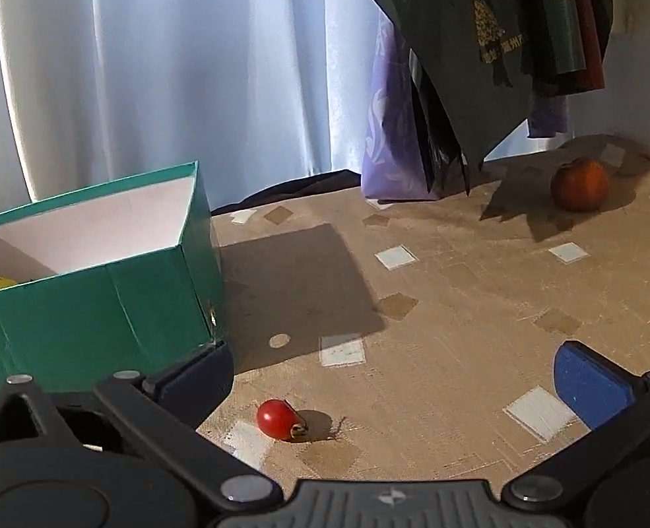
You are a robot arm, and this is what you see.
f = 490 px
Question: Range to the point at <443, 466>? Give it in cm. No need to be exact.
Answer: 26 cm.

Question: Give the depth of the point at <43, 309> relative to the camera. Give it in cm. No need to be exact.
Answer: 31 cm.

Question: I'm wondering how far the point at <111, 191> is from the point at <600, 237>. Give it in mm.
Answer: 511 mm.

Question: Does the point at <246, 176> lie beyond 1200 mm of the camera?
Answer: No.

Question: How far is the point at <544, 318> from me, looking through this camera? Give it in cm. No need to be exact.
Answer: 36 cm.

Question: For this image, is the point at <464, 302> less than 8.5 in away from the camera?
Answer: No.

